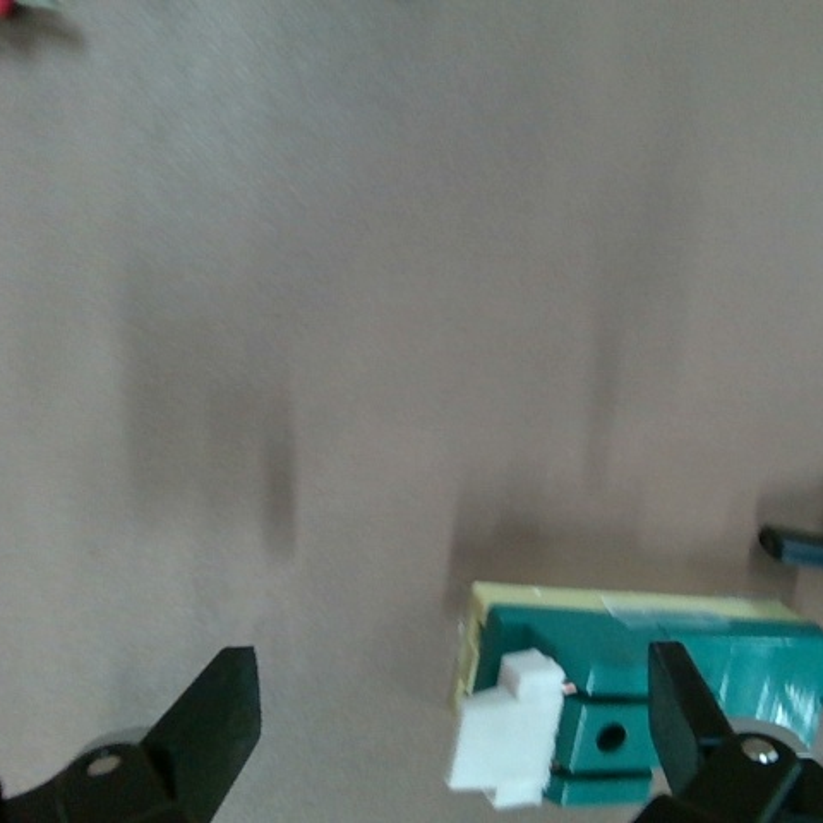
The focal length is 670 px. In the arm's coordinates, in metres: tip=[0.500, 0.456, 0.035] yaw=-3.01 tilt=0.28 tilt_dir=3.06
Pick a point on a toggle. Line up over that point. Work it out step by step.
Toggle: at (503, 750)
Going straight down, the gripper lands at: (425, 588)
Error right in the picture ≈ 0.011 m
Error up in the picture ≈ -0.025 m
Picture right, in the arm's axes = (cos(yaw), sin(yaw)) = (cos(-3.01), sin(-3.01)) = (-0.991, -0.131)
Picture up, in the arm's axes = (-sin(yaw), cos(yaw)) = (0.131, -0.991)
Move = error right · picture right + error up · picture up = 0.011 · (-0.991, -0.131) + (-0.025) · (0.131, -0.991) = (-0.014, 0.023) m
Target = tip + move = (0.500, 0.456) + (-0.014, 0.023) = (0.486, 0.479) m
Length of the move = √((-0.014)² + 0.023²) = 0.027 m
Lined up before moving (within 0.02 m)? 0.027 ≥ 0.02, so no
